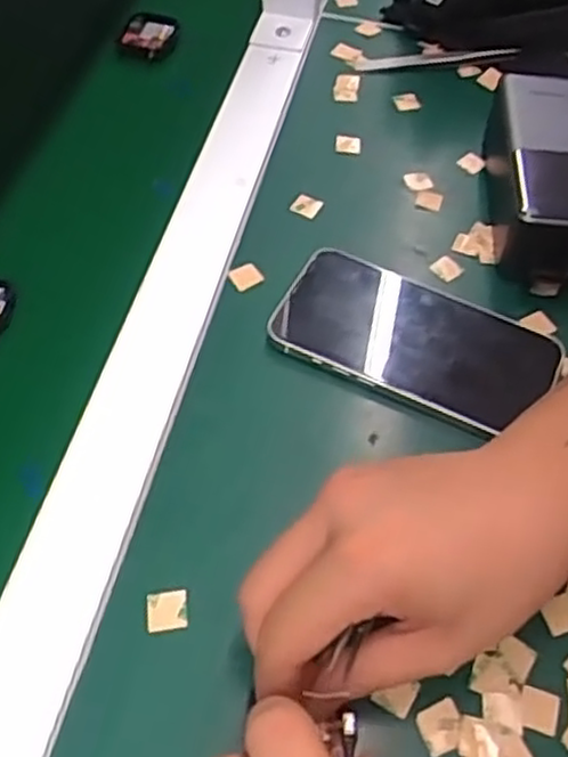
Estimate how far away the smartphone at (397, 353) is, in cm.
42.4
